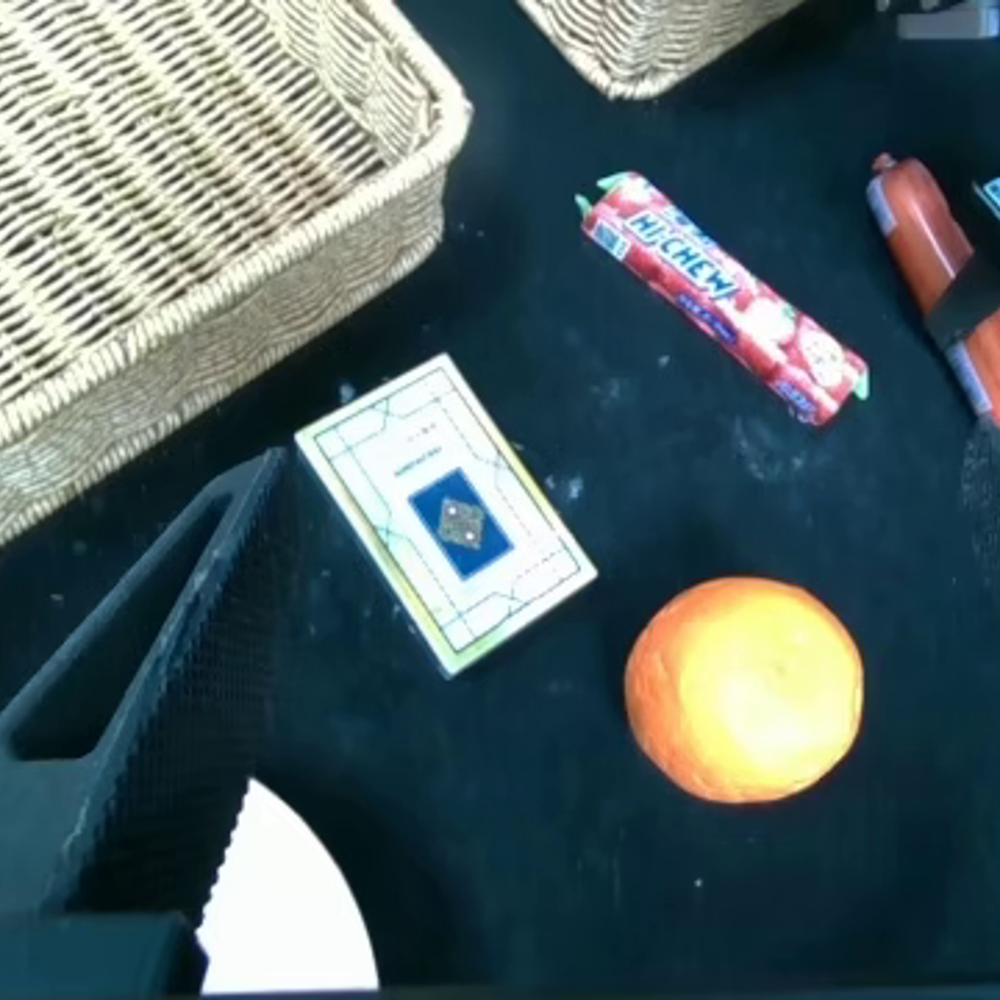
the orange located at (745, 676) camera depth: 25.4 centimeters
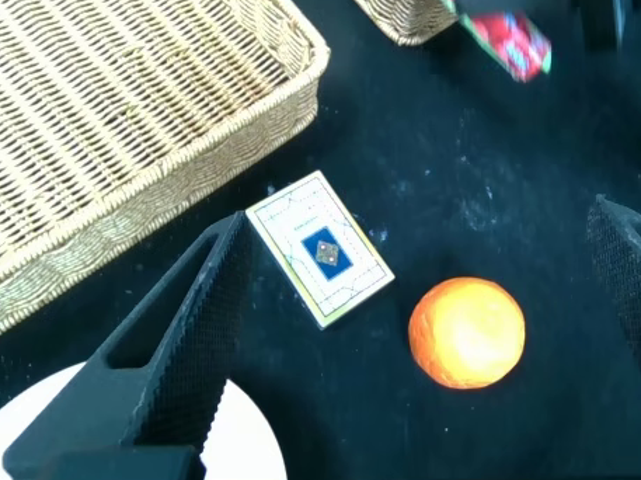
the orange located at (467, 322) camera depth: 26.2 centimeters
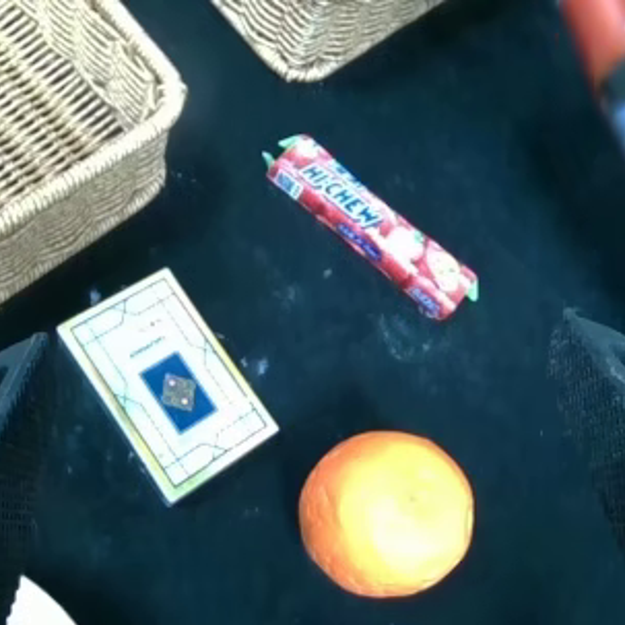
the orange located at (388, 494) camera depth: 25.8 centimeters
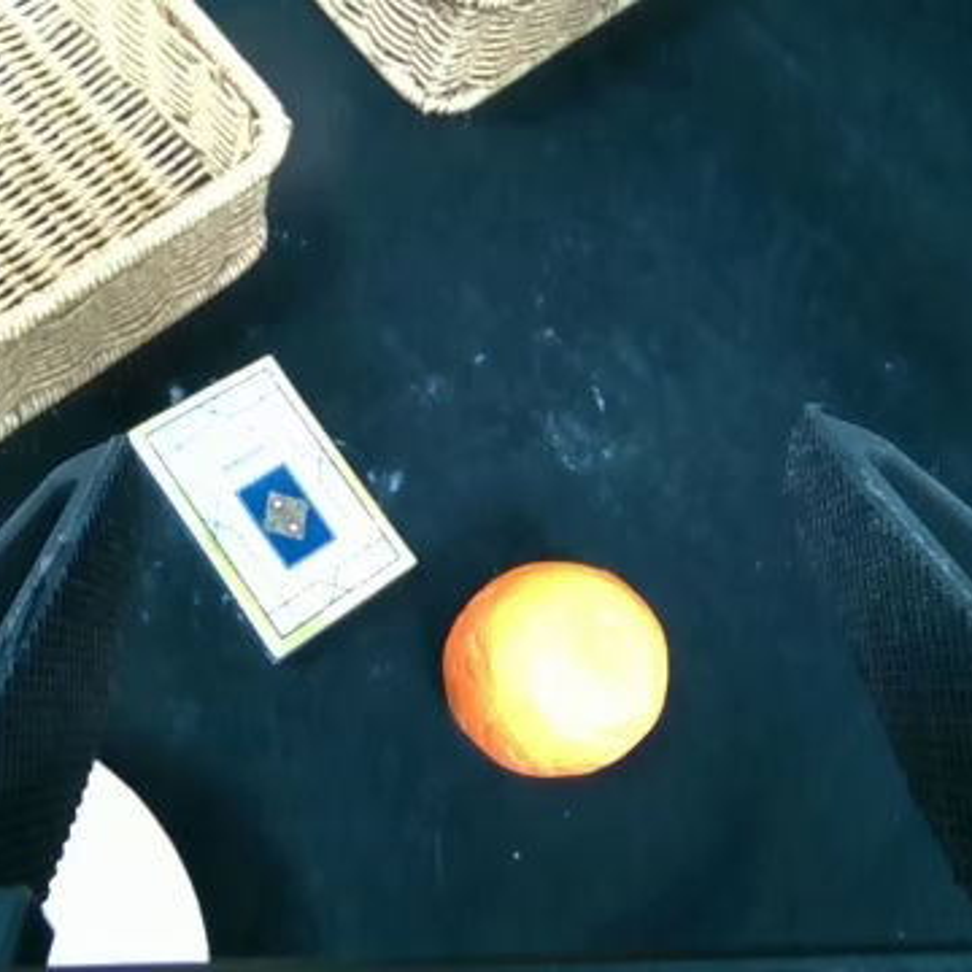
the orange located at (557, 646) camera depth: 26.2 centimeters
